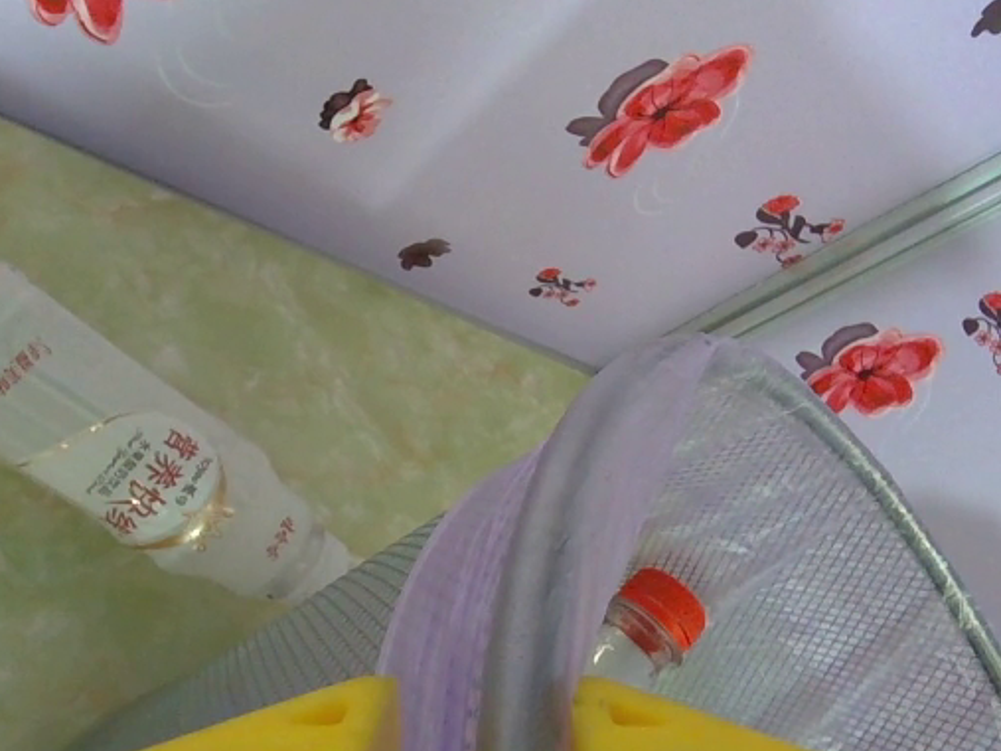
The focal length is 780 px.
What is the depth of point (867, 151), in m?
0.585
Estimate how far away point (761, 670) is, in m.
0.286
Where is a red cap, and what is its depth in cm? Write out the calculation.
Location: (654, 591)
Opposite edges: (634, 575), (702, 633)
Size in the image = √((702 − 634)² + (633 − 575)²) = 89 px
Actual size ≈ 3.1 cm
Depth = focal length × actual size ÷ size in the image = 780 × 3.1 ÷ 89 = 27.2 cm
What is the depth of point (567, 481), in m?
0.109
